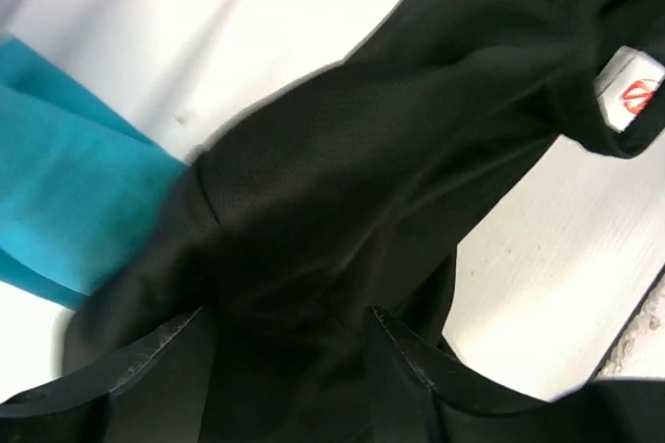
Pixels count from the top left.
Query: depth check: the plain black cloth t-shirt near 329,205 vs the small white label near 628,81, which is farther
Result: It's the small white label.
